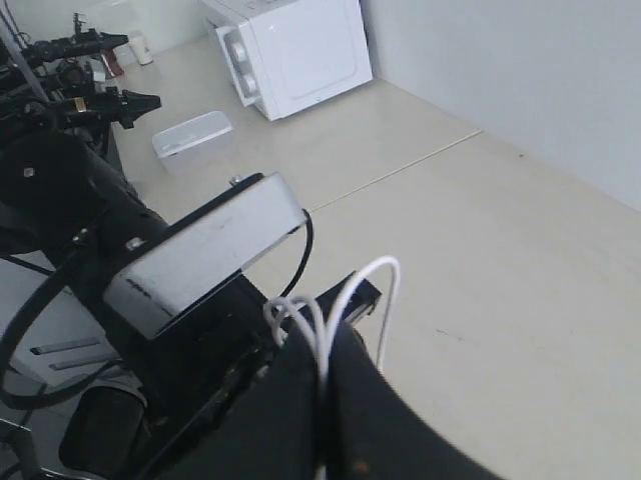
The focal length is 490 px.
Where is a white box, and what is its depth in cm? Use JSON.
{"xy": [190, 144], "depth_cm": 114.4}
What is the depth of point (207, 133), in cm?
115.9
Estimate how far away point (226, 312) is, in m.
0.219
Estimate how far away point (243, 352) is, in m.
0.207
